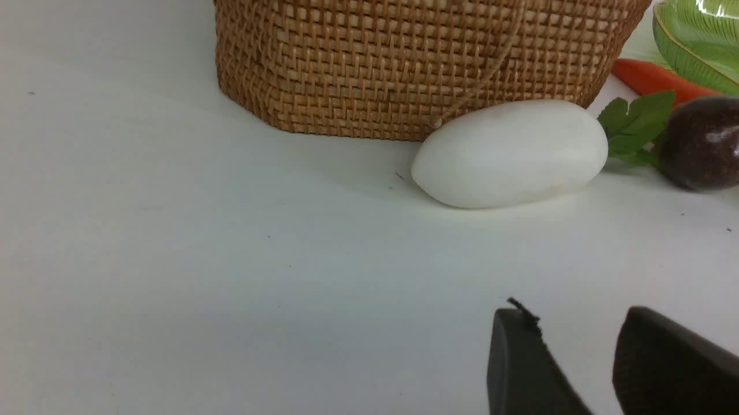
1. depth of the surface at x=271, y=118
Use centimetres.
I'd say 31.7 centimetres.
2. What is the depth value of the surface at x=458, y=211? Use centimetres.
31.0 centimetres.
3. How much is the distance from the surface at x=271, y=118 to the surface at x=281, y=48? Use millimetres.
Looks like 51 millimetres.
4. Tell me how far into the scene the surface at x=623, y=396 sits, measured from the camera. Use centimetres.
Roughly 11.0 centimetres from the viewpoint.
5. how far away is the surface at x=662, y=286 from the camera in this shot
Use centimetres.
It's roughly 30.1 centimetres from the lens.
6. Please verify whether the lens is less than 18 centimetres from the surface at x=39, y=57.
no
